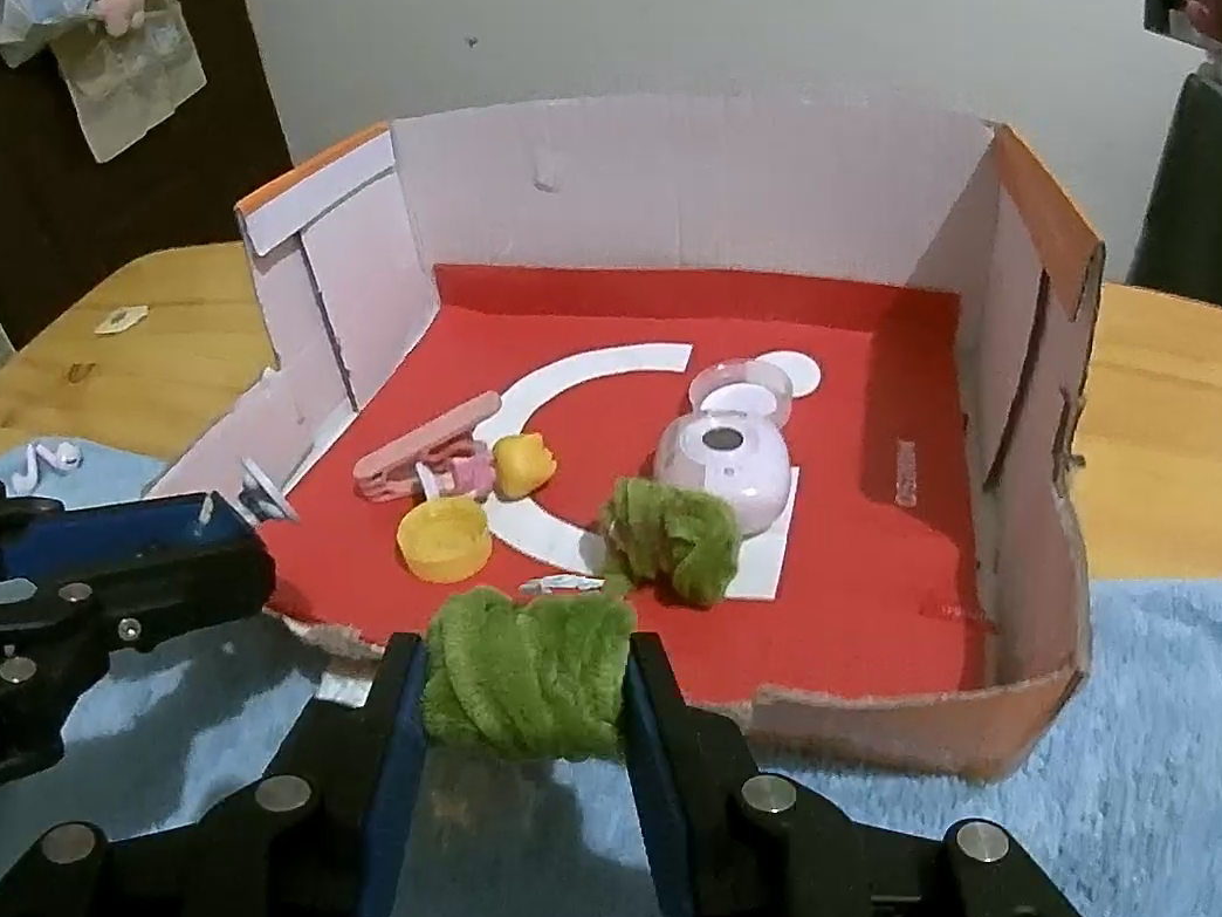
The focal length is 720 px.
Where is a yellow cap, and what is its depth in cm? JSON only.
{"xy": [443, 540], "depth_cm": 23.5}
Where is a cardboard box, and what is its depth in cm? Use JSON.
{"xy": [924, 635], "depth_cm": 17.7}
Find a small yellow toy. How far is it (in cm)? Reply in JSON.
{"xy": [521, 460], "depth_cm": 25.3}
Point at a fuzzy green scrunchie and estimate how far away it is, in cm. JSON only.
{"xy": [521, 683], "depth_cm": 10.3}
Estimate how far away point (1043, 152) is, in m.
0.902
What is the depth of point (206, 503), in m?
0.163
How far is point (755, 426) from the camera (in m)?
0.233
